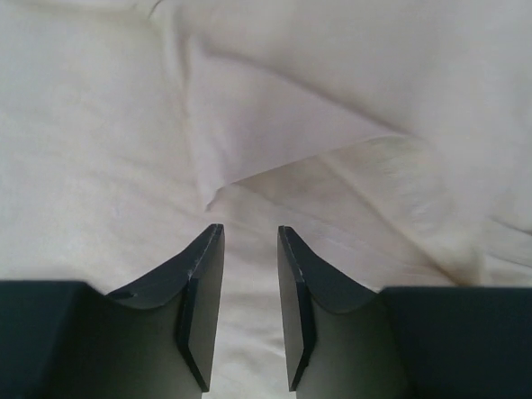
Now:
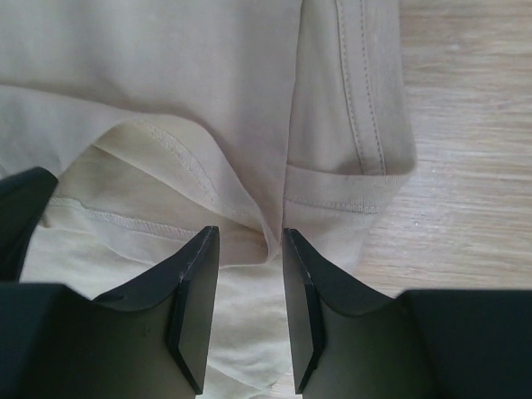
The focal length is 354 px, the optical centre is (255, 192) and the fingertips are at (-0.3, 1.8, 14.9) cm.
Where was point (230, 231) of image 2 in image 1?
[418, 265]
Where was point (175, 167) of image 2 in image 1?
[386, 192]
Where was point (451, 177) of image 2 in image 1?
out of view
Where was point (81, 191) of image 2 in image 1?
[274, 188]
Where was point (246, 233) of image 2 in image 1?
[432, 271]
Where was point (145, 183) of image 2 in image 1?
[345, 195]
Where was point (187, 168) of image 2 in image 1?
[400, 193]
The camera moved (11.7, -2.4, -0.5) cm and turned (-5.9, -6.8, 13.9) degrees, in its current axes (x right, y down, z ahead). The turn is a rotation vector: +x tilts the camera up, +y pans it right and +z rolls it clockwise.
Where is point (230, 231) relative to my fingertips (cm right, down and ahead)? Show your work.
Same point in image 1: (418, 265)
Lens distortion: small
With the camera's turn undone = (418, 265) rotated by (5.9, 6.8, -13.9) degrees = (479, 183)
Disparity in x = 479 - 230 = 249 px
Pixels from centre = 479 - 255 = 224 px
Depth = (focal length * move right - pixels from centre * move ahead) / disparity = (354 * 11.7 - 224 * (-0.5)) / 249 = (4141.8 - (-112)) / 249 = 4253.8 / 249 = 17.1 cm
Right of the camera = (x - centre x) * depth / focal length = (230 - 255) * 17.1 / 354 = -1.2 cm
Down from the camera = (y - centre y) * depth / focal length = (231 - 192) * 17.1 / 354 = 1.9 cm
From the fingertips = (right, down, depth) - fingertips = (-1.2, 1.9, 17.1) - (-0.3, 1.8, 14.9) = (-0.9, 0.1, 2.2) cm
Would closing now pinch that exact spot? maybe
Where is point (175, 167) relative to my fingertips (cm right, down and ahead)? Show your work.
Same point in image 1: (386, 192)
Lens distortion: small
With the camera's turn undone = (386, 192) rotated by (5.9, 6.8, -13.9) degrees = (429, 116)
Disparity in x = 429 - 175 = 254 px
Pixels from centre = 429 - 255 = 174 px
Depth = (focal length * move right - pixels from centre * move ahead) / disparity = (354 * 11.7 - 174 * (-0.5)) / 254 = (4141.8 - (-87)) / 254 = 4228.8 / 254 = 16.6 cm
Right of the camera = (x - centre x) * depth / focal length = (175 - 255) * 16.6 / 354 = -3.8 cm
Down from the camera = (y - centre y) * depth / focal length = (167 - 192) * 16.6 / 354 = -1.2 cm
From the fingertips = (right, down, depth) - fingertips = (-3.8, -1.2, 16.6) - (-0.3, 1.8, 14.9) = (-3.5, -3.0, 1.7) cm
Would closing now pinch that exact spot? no
